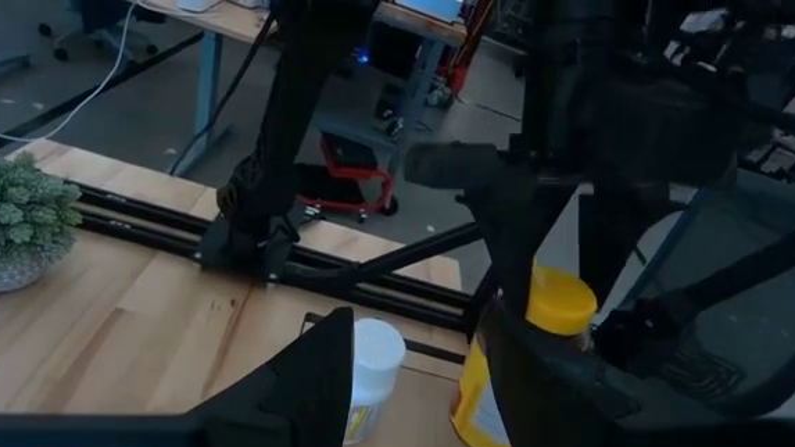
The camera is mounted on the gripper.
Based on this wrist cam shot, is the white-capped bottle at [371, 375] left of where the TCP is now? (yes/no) Yes.
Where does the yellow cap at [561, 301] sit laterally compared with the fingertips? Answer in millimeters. 91 right
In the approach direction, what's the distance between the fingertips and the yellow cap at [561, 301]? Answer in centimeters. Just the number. 13.7
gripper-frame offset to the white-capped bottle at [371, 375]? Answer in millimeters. 20 left; 121 down; 154 forward
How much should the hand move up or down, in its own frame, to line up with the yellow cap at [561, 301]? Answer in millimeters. 59 down
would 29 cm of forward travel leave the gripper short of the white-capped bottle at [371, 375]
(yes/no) No.
